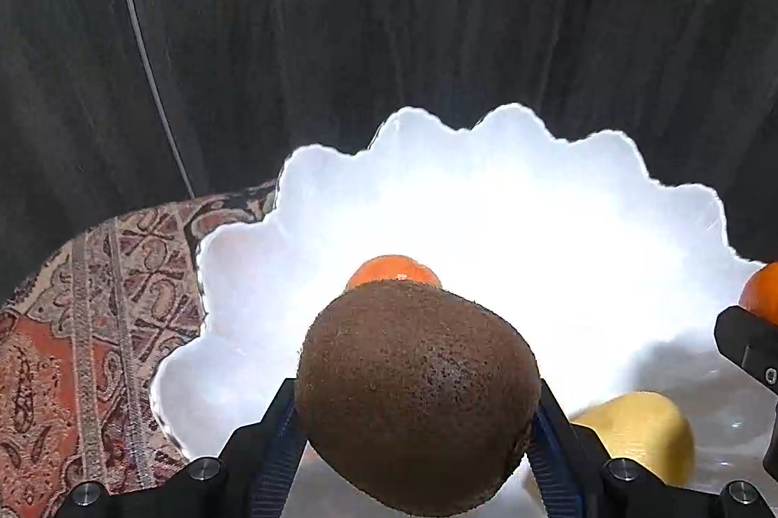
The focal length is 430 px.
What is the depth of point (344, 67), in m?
0.36
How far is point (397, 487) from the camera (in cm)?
8.5
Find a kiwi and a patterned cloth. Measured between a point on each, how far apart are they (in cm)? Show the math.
Kiwi: pixel (416, 389), depth ≈ 8.3 cm
Patterned cloth: pixel (122, 292), depth ≈ 21.9 cm
Difference in the image plane ≈ 18.0 cm
Depth difference = 21.9 - 8.3 = 13.6 cm
Straight-line distance = √(difference in the image plane² + depth difference²) = √(18.0² + 13.6²) = 22.6 cm
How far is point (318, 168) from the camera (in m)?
0.20
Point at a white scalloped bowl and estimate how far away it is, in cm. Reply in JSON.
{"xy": [613, 270], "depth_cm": 22.6}
